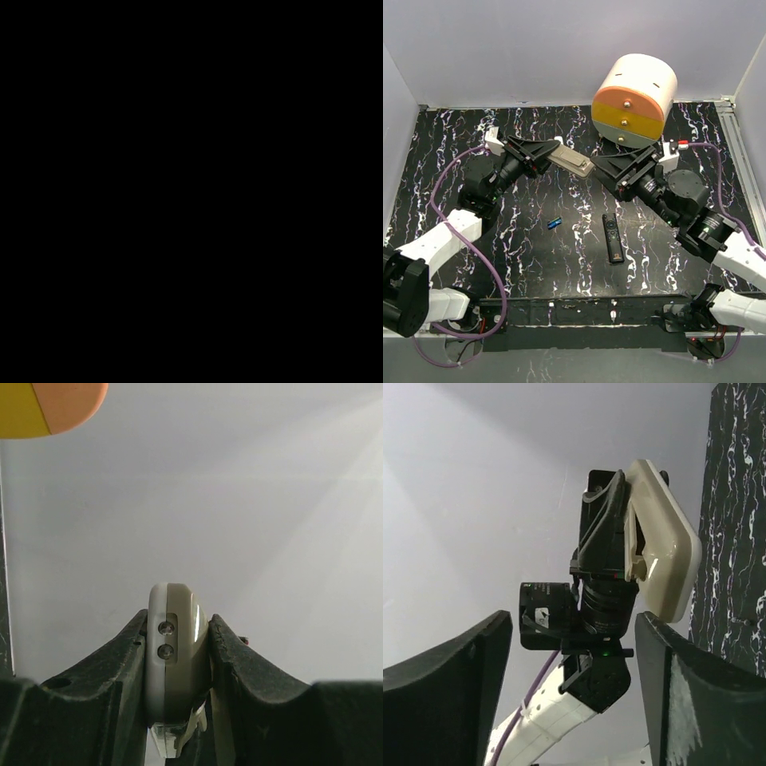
1 cm forward along the gripper axis — would that still leave it short of the remote at pixel (665, 547)? True or false?
true
How much left-right adjustment before the fingers are lined up with the remote at pixel (665, 547) in cm?
right: 4.2
